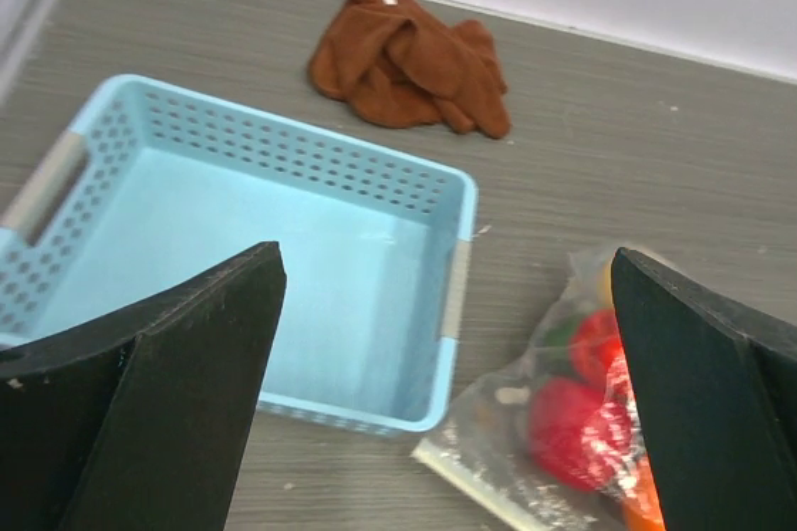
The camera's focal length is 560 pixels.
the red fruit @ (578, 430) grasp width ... 7.6cm.
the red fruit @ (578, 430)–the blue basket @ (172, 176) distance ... 38.2cm.
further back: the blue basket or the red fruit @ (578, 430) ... The blue basket.
